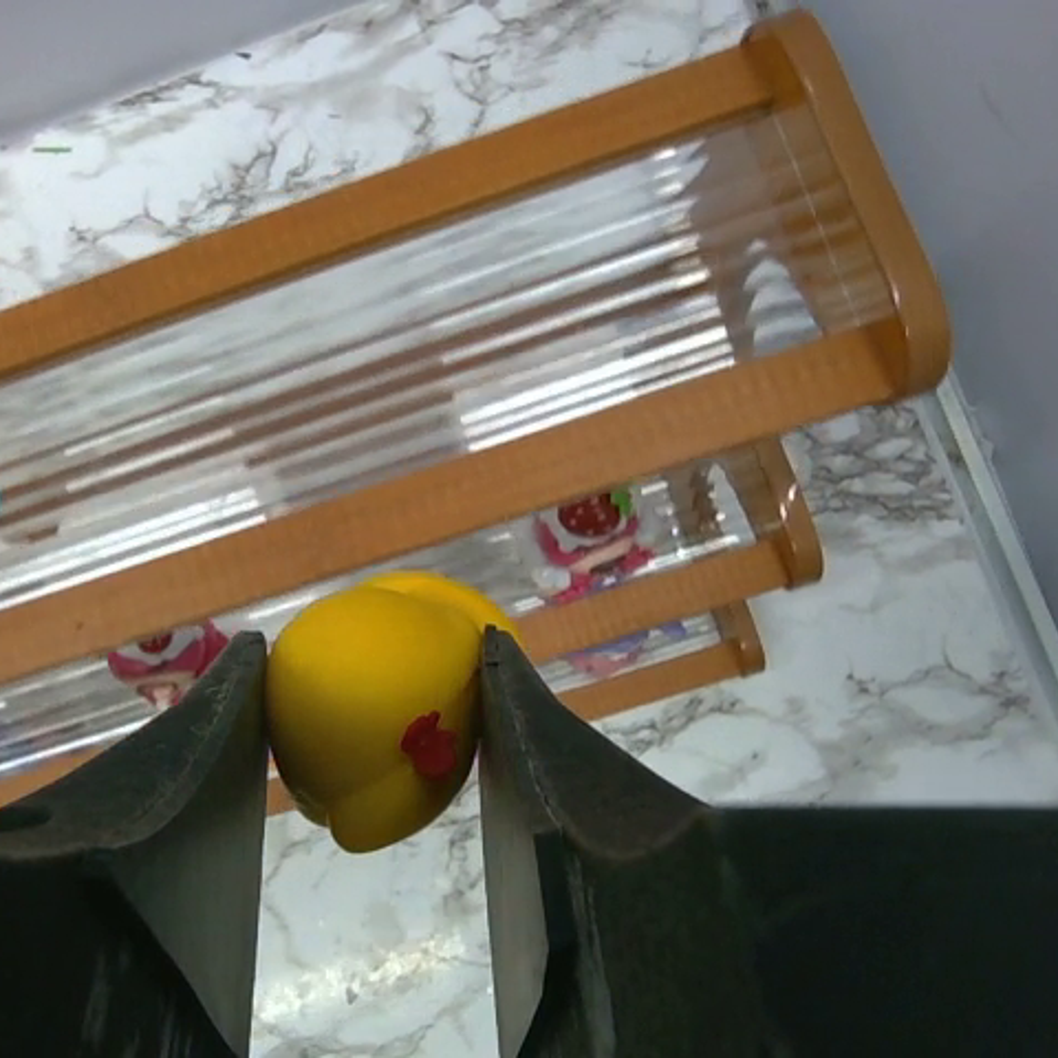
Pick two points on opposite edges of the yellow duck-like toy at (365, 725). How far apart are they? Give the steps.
Physical size: about 4.6 cm
Edge pixels: (332, 835), (413, 571)
Size in the image = sqrt((413 - 332)^2 + (835 - 571)^2) = 276 px
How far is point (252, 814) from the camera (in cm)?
11.5
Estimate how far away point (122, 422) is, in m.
0.254
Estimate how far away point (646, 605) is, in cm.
35.0
